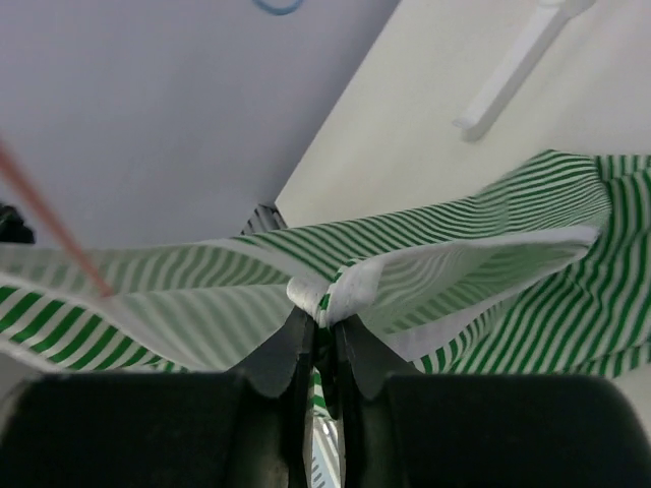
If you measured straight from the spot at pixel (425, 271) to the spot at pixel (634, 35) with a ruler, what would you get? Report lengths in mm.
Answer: That's roughly 350 millimeters.
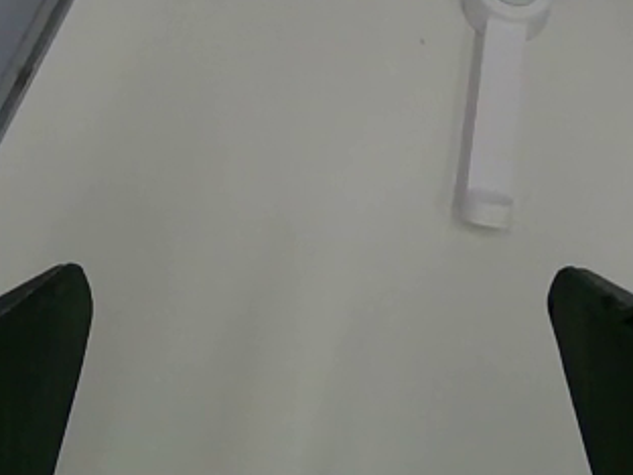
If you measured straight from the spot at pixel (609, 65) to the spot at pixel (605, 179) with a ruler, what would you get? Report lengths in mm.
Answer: That's roughly 94 millimeters.
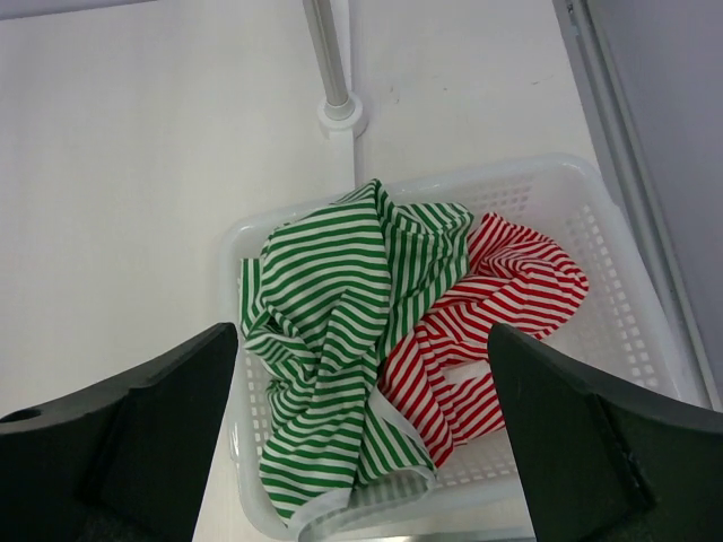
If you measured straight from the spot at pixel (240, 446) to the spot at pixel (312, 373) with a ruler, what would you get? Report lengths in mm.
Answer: That's roughly 82 millimeters.
